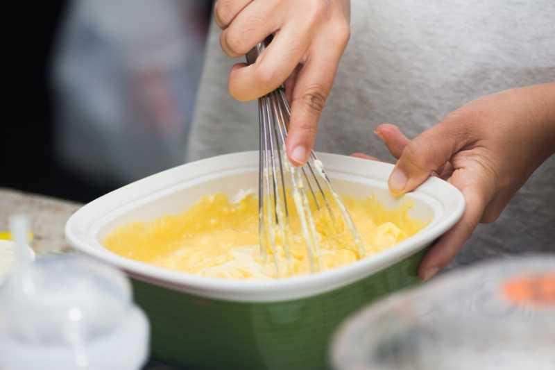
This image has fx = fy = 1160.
the bowl rim at (257, 287) major axis length (mm):
227
farther object (the bowl rim at (257, 287) | the whisk at (290, 185)):
whisk
the bowl rim at (257, 287) ↔ the whisk at (290, 185) distance (mm):
222
